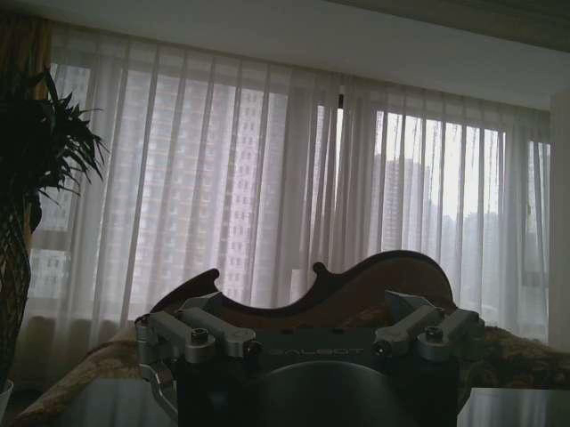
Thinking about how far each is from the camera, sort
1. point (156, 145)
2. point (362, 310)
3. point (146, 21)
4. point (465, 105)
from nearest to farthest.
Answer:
1. point (362, 310)
2. point (146, 21)
3. point (156, 145)
4. point (465, 105)

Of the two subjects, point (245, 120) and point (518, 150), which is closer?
point (245, 120)

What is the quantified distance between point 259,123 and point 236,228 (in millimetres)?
769

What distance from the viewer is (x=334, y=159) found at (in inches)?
102.88

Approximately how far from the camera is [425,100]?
280.9 centimetres

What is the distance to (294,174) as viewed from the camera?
2.533 meters

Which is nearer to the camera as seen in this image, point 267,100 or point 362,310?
point 362,310

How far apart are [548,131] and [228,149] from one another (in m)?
2.717

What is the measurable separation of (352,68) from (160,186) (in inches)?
60.08

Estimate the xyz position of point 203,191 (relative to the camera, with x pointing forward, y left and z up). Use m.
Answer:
(2.393, 0.568, 0.169)

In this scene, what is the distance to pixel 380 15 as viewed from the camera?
1.736 m

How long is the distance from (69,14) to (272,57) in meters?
1.240

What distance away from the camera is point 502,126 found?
292.3 cm

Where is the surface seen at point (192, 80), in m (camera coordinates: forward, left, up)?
(2.439, 0.656, 0.949)

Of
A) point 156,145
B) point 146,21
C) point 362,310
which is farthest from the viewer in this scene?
point 156,145

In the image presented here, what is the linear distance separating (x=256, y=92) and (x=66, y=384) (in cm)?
210.8

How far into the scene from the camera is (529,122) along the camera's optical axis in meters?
2.964

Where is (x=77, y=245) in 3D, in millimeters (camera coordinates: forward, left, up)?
(2230, 1339, -191)

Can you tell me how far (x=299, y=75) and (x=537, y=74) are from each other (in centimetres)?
153.4

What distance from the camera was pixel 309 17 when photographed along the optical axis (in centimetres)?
182.5

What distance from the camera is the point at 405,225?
2.683 m

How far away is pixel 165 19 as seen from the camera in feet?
6.595

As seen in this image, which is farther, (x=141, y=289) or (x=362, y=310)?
(x=141, y=289)
